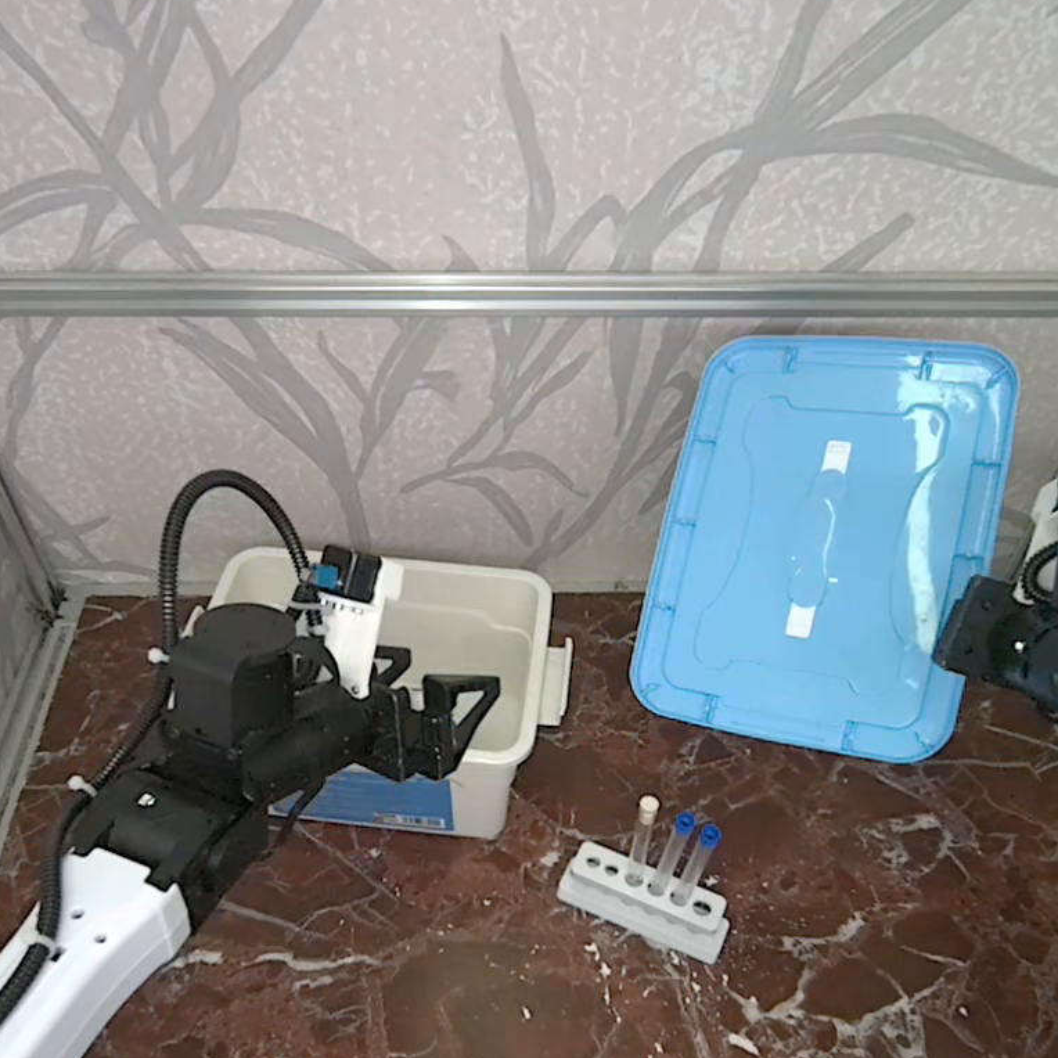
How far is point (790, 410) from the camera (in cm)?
85.3
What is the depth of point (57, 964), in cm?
47.8
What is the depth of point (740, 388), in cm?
88.1
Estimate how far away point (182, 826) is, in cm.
53.9
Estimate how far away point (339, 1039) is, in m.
0.90
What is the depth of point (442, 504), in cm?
119.9
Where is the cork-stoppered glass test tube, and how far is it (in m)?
(651, 808), 0.864 m
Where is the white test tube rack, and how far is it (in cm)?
(688, 917), 92.2 cm
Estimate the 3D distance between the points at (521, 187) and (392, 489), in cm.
37.6
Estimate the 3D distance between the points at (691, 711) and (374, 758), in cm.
28.5
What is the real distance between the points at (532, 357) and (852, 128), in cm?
35.2
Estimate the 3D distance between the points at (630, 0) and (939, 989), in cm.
88.0
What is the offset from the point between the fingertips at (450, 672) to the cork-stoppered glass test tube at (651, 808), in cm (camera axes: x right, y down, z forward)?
16.6, 11.4, 12.0
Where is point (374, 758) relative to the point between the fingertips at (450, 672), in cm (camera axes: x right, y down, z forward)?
-4.8, 5.7, -7.4
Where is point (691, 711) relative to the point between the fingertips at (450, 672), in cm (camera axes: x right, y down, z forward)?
19.2, 3.1, 7.9
